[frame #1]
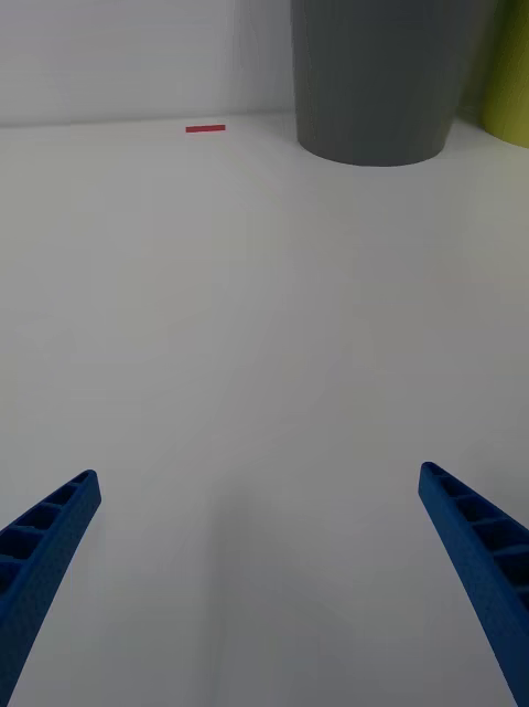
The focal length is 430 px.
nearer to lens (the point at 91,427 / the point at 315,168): the point at 91,427
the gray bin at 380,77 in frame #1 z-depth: 0.36 metres
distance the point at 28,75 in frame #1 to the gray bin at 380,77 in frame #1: 0.38 metres
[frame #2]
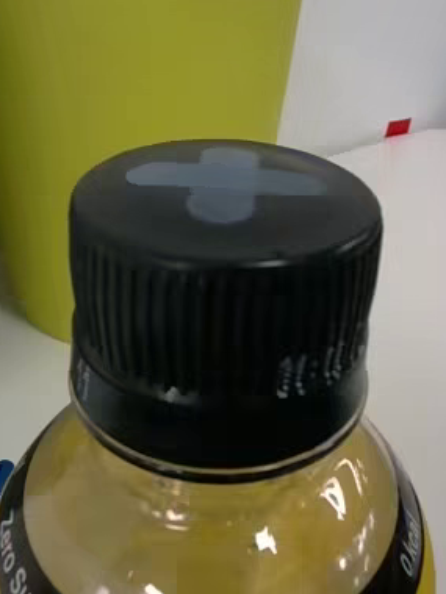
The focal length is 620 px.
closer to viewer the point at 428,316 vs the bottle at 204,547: the bottle at 204,547
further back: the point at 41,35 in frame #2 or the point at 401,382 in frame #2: the point at 401,382 in frame #2
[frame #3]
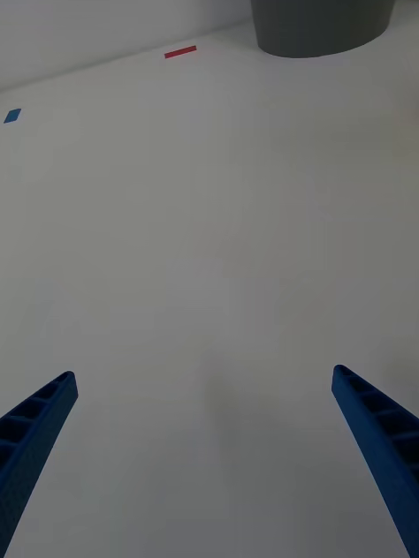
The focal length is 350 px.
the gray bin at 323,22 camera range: 0.36 metres
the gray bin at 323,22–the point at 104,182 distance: 0.29 metres
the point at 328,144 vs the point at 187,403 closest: the point at 187,403
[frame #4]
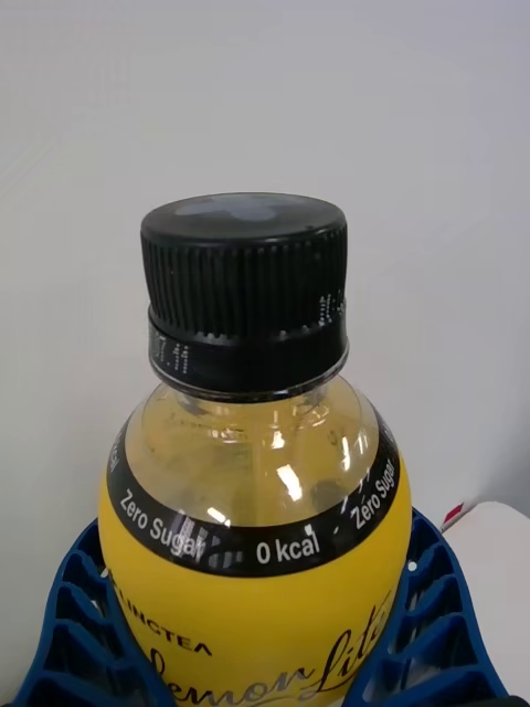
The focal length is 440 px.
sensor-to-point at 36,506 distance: 0.27 metres
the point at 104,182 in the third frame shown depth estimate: 0.32 metres
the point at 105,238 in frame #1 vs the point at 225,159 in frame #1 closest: the point at 105,238 in frame #1
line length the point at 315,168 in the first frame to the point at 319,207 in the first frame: 0.08 metres
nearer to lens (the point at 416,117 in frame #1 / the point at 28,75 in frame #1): the point at 416,117 in frame #1
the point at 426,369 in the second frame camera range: 0.35 metres
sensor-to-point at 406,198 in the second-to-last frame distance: 0.24 metres
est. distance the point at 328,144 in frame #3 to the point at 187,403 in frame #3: 0.23 metres
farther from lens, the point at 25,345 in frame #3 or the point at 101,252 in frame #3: the point at 101,252 in frame #3
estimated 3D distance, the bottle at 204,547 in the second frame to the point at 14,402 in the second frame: 0.26 metres
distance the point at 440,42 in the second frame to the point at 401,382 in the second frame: 0.48 metres
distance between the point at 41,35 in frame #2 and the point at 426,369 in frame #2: 0.26 metres
